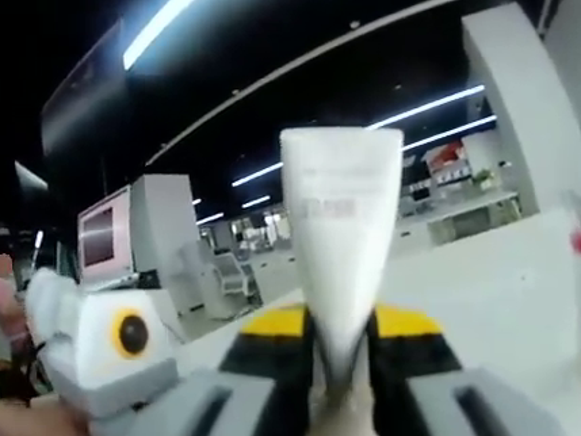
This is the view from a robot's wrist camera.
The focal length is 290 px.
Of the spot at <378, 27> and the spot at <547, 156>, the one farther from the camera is the spot at <378, 27>.
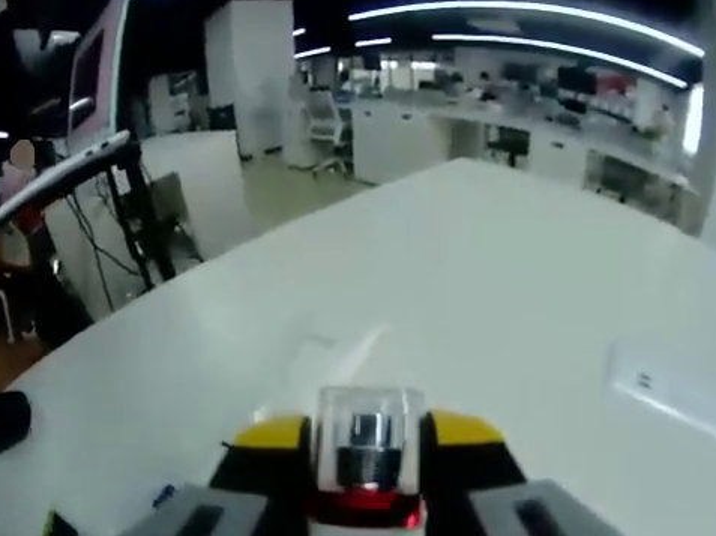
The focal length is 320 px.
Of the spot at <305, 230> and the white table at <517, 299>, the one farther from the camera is the spot at <305, 230>.
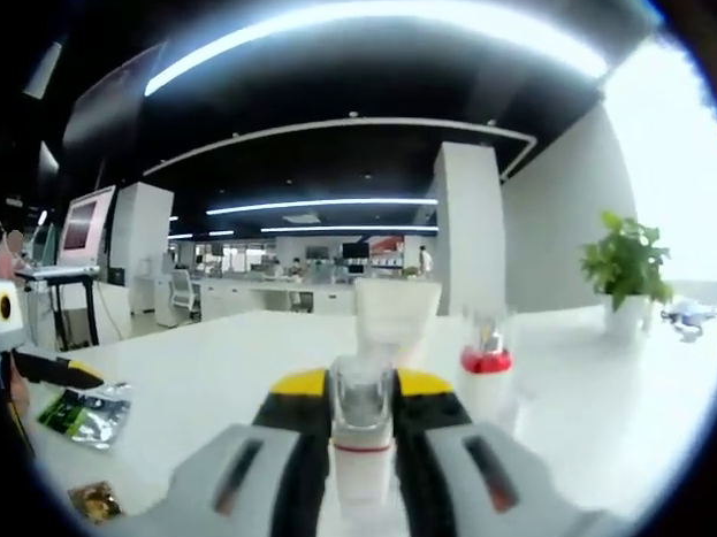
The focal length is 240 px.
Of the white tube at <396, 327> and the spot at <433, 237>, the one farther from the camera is the spot at <433, 237>.
